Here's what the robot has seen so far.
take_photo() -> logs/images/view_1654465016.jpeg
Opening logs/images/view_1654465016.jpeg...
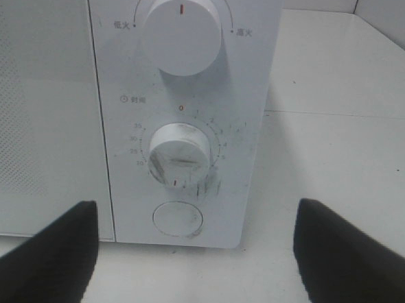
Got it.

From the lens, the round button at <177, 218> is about 24.8 cm away.
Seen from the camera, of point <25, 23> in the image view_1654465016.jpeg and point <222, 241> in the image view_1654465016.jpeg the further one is point <222, 241> in the image view_1654465016.jpeg.
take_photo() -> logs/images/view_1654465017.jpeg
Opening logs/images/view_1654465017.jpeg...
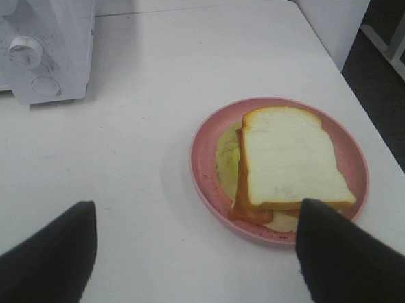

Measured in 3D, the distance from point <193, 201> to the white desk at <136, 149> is 11.1 cm.
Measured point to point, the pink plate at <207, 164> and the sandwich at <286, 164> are 10.1 cm apart.
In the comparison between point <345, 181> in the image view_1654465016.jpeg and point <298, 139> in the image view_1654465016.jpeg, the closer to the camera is point <345, 181> in the image view_1654465016.jpeg.
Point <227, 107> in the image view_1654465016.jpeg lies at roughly 19.4 cm from the camera.
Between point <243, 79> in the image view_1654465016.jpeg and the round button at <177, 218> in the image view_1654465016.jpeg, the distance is 11.6 cm.
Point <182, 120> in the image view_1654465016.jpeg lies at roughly 19.9 cm from the camera.
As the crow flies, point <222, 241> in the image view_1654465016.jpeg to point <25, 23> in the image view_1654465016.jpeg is 19.2 cm.
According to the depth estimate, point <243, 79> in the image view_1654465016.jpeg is 18.4 cm from the camera.
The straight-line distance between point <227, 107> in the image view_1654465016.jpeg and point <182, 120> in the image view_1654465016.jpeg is 2.7 cm.
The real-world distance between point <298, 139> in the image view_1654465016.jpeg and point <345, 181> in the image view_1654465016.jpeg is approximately 8.1 cm.
